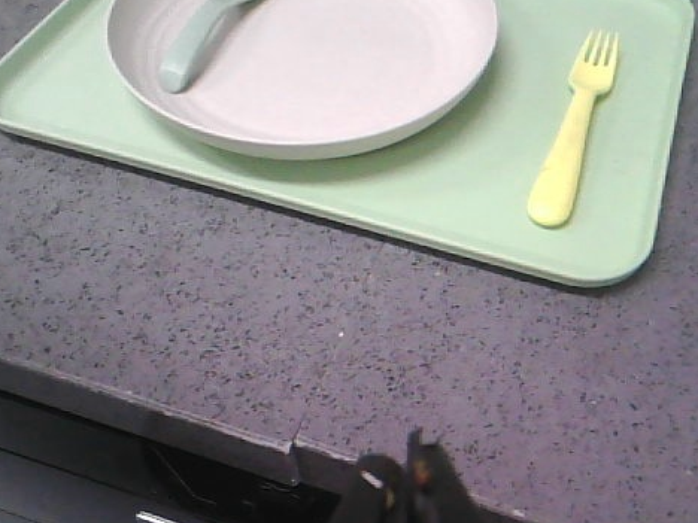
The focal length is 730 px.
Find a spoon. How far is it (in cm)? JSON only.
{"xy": [208, 15], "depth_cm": 44.1}
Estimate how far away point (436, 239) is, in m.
0.356
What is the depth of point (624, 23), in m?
0.480
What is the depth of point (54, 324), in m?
0.339
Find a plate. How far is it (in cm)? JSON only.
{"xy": [351, 57], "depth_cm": 44.7}
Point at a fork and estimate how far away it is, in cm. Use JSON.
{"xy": [595, 64], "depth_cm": 45.3}
